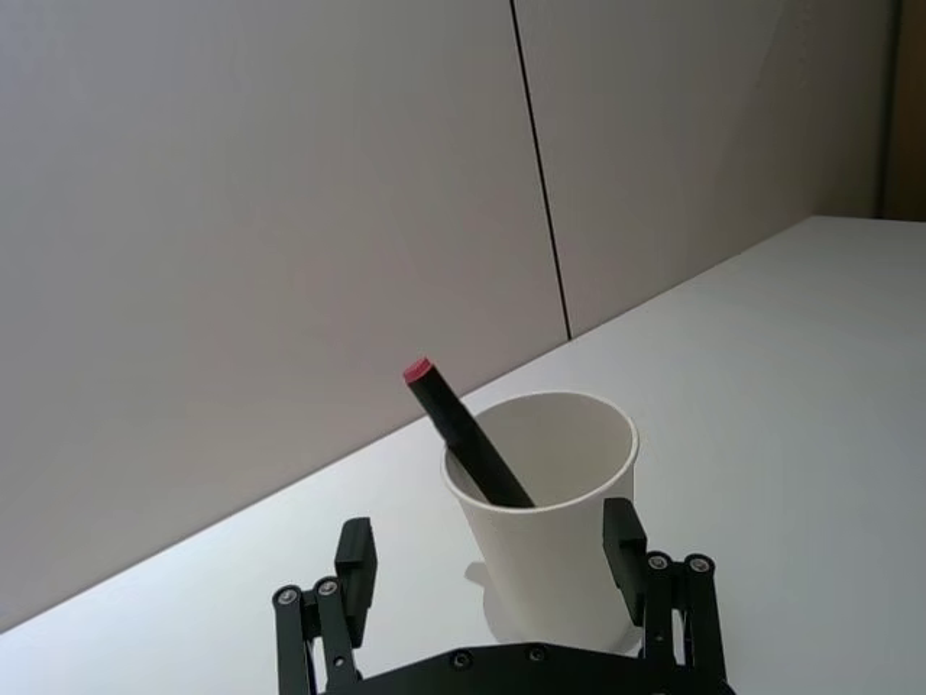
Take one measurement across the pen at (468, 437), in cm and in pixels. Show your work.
Real size: about 1.7 cm
Edges: (449, 452), (480, 429)
Size in pixels = sqrt((480 - 449)^2 + (452 - 429)^2) = 39 px
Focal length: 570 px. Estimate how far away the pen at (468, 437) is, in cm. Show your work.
Depth = focal length * real size / size in pixels = 570 * 1.7 / 39 = 24.8 cm
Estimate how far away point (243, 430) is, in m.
0.43
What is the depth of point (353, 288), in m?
0.45
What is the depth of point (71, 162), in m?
0.34
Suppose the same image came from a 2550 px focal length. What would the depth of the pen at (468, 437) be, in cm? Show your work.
Depth = focal length * real size / size in pixels = 2550 * 1.7 / 39 = 111.2 cm
